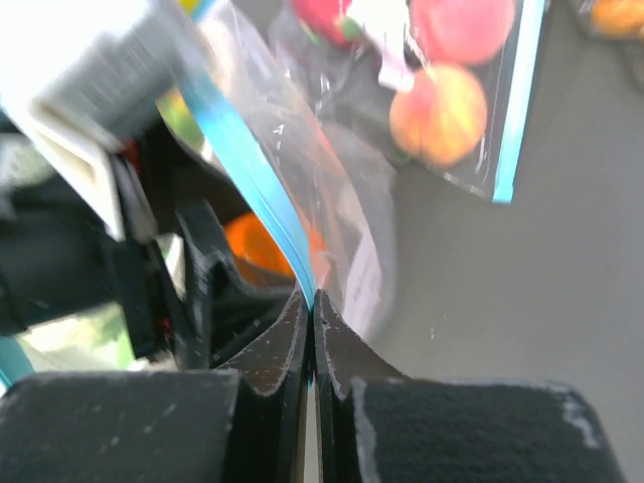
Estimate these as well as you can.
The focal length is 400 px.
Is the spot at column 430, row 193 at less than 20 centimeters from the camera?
no
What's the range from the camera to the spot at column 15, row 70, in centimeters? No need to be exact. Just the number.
9
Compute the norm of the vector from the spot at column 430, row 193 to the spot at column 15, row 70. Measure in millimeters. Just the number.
294
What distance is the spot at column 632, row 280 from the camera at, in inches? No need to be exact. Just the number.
11
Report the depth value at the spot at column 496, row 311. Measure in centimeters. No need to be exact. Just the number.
30
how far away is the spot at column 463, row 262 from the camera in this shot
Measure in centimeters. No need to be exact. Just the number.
32
